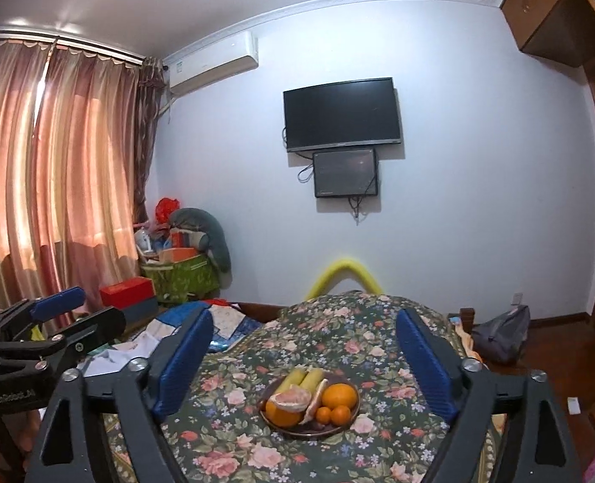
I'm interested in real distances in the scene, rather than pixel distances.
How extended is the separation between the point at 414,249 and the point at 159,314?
151.8 cm

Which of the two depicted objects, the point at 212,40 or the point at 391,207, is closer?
the point at 391,207

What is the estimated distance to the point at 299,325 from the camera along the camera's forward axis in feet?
2.72

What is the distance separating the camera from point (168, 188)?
2102mm

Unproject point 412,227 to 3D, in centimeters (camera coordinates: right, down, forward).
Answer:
(70.7, -8.7, 150.8)

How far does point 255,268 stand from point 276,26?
1910 millimetres

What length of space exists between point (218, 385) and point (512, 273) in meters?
1.81

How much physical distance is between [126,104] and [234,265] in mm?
1702

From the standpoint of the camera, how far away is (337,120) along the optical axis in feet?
4.83

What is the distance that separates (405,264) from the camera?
156.3 centimetres

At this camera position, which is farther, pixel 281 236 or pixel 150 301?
pixel 281 236

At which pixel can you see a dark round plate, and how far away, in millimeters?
[298,432], 362 millimeters

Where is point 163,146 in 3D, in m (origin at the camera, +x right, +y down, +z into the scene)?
(-1.220, -0.867, 2.059)

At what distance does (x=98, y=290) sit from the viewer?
1.48 meters

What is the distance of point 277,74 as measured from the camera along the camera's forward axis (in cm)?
161.2

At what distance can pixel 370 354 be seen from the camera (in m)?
0.62

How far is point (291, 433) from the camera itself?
0.35 metres

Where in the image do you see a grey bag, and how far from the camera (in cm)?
[502, 336], 106.1 cm

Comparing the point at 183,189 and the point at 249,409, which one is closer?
the point at 249,409
